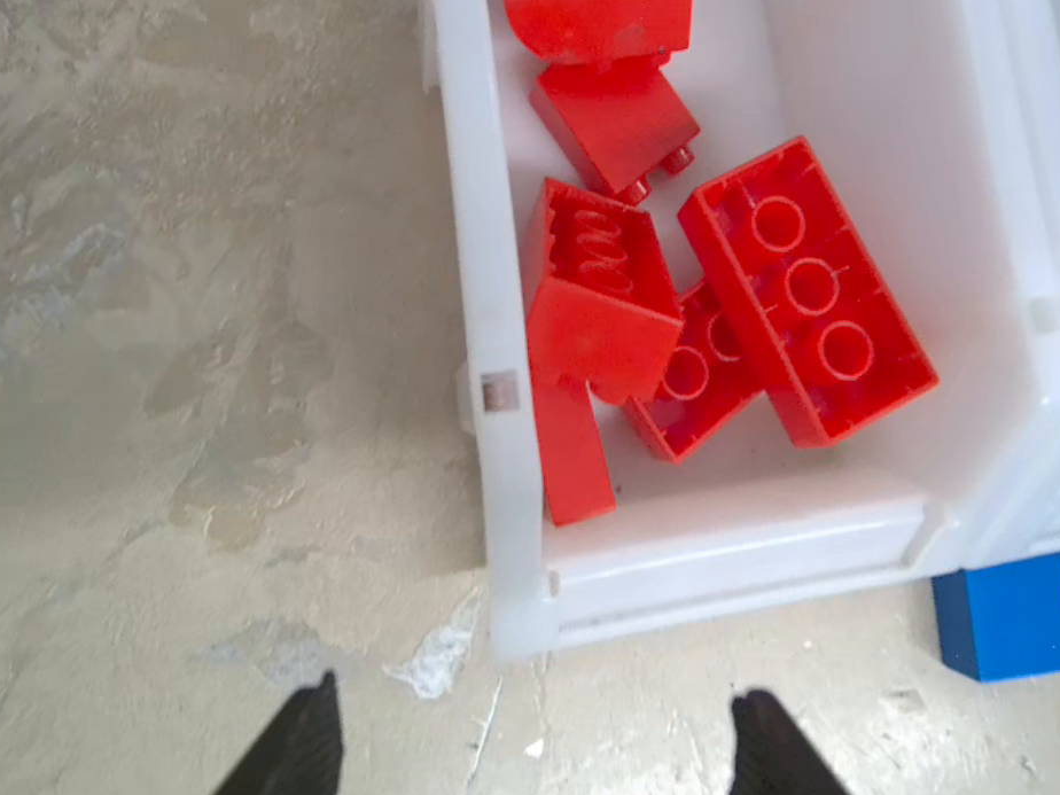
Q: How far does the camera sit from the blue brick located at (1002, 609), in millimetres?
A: 213 millimetres
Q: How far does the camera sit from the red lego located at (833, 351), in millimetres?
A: 186 millimetres
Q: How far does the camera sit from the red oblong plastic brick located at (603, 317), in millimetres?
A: 159 millimetres
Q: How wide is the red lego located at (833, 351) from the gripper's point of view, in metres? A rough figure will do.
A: 0.04 metres
